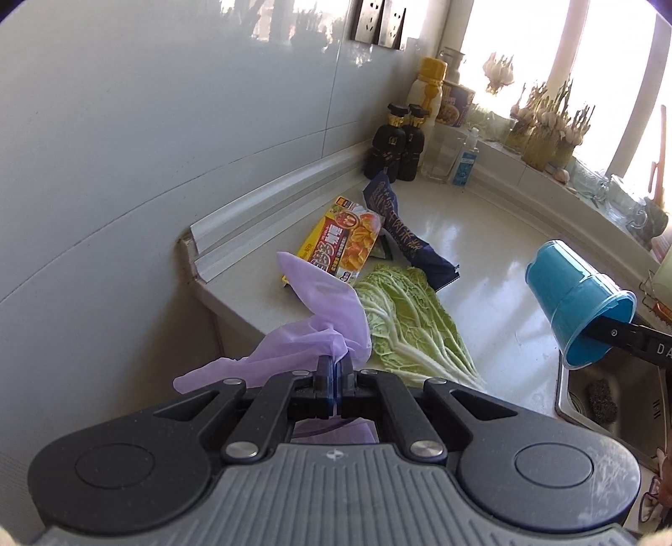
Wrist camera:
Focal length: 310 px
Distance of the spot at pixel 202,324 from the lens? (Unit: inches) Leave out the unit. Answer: 15.8
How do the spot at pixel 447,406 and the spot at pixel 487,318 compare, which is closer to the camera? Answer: spot at pixel 447,406
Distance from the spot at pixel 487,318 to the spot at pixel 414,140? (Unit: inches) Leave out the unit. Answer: 13.6
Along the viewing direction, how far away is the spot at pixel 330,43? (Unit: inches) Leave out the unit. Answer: 11.7
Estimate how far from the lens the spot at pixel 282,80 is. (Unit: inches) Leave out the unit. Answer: 11.1
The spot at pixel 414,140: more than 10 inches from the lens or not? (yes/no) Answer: Yes.
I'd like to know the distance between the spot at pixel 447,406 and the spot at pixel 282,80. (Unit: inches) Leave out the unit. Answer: 13.4
